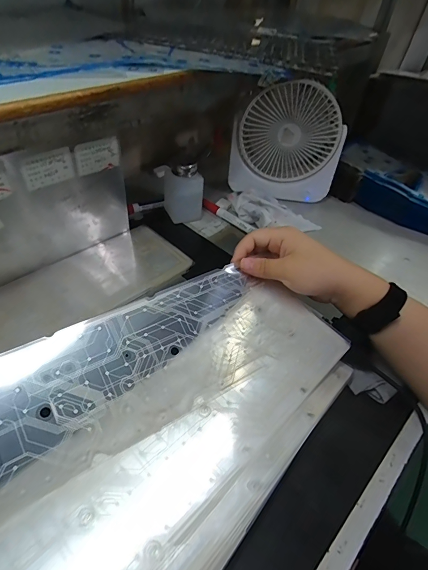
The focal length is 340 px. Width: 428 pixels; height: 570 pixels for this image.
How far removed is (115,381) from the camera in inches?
12.48

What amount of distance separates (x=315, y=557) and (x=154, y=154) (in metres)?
0.712

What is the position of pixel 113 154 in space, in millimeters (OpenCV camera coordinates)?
(-133, -174, 453)

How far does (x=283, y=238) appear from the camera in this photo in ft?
1.252

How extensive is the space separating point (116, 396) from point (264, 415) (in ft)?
0.469

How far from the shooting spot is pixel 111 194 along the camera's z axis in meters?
0.489

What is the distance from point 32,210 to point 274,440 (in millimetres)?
383

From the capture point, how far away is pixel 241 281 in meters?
0.399

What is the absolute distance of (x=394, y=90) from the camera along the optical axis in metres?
0.675

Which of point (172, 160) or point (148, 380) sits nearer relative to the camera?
point (148, 380)

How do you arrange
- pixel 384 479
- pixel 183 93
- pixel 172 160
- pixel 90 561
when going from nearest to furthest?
pixel 90 561 < pixel 384 479 < pixel 183 93 < pixel 172 160

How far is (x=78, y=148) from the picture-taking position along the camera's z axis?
0.415 meters

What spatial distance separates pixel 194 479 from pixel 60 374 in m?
0.149

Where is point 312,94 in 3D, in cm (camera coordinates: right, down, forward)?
(15.3, -29.7, 52.8)

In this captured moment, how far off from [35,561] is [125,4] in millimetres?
711

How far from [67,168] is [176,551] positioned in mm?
408

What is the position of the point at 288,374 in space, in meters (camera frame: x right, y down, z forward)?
(0.079, 0.095, 0.360)

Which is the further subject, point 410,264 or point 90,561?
point 410,264

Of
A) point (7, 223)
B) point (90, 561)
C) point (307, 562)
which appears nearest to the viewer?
point (90, 561)

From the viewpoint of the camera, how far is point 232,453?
11.87 inches

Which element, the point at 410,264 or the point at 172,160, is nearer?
the point at 410,264

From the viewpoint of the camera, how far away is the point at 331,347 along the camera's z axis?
372 mm

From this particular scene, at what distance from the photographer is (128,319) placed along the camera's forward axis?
0.341m
